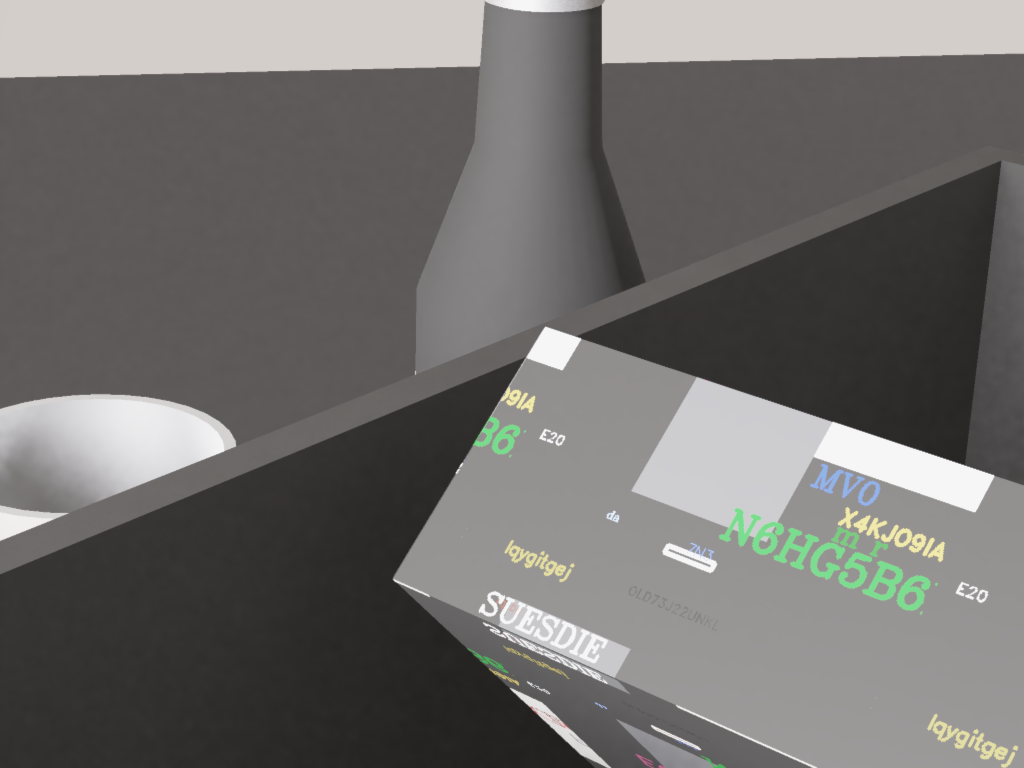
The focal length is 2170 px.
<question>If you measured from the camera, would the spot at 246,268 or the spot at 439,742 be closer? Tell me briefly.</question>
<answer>Should be the spot at 439,742.</answer>
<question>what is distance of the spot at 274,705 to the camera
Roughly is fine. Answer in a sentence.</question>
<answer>The spot at 274,705 sits about 40 centimetres away.</answer>
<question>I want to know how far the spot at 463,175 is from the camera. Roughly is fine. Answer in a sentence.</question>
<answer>I'd estimate 54 centimetres.</answer>
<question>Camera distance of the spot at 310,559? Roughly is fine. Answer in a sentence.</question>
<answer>It's about 40 centimetres away.</answer>
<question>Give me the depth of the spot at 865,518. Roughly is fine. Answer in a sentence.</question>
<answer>That's 33 centimetres.</answer>
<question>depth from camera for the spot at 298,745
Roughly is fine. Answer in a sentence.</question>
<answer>It's 41 centimetres away.</answer>
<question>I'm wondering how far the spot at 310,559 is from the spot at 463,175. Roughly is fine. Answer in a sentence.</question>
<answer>My estimate is 17 centimetres.</answer>
